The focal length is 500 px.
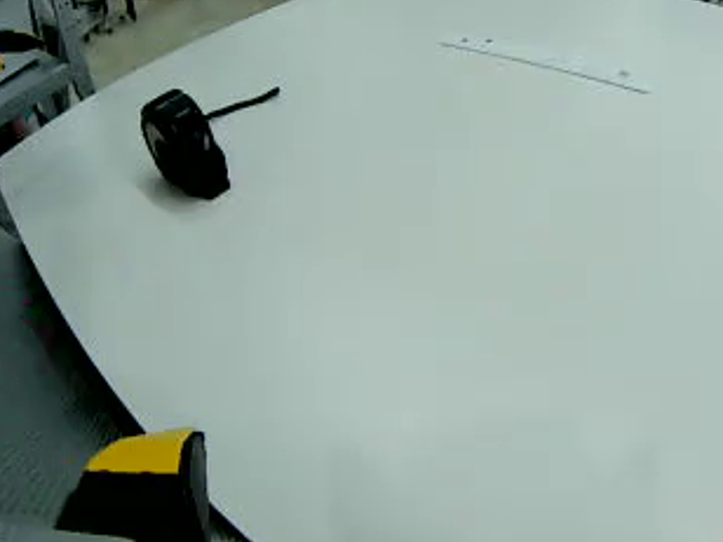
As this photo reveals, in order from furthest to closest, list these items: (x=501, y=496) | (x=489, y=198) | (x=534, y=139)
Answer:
1. (x=534, y=139)
2. (x=489, y=198)
3. (x=501, y=496)

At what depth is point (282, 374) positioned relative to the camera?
30.3 cm

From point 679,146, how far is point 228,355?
45.1 cm

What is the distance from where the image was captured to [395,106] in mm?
523

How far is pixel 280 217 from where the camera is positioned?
0.412 metres

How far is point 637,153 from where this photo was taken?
412 mm

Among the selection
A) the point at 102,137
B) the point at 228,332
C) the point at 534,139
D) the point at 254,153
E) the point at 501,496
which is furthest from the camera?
the point at 102,137

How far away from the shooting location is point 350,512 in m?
0.237

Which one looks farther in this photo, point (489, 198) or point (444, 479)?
point (489, 198)

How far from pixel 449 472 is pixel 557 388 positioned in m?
0.080

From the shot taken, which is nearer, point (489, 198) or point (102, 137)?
point (489, 198)

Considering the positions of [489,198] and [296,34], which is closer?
[489,198]

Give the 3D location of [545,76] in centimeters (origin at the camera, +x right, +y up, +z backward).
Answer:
(22.1, 23.9, -54.5)

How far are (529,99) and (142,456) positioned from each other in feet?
1.708

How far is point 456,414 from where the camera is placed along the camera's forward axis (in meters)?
0.267

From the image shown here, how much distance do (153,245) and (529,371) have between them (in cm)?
31.8

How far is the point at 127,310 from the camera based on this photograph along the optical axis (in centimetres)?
35.8

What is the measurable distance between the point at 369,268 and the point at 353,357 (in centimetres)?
7.6

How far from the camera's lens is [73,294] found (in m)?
0.380

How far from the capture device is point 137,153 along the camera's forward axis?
0.529 meters

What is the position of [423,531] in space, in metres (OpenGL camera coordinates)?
(0.024, -0.131, -0.224)

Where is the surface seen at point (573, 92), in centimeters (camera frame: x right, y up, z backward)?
(24.1, 20.6, -50.8)

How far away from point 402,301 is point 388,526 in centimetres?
15.1
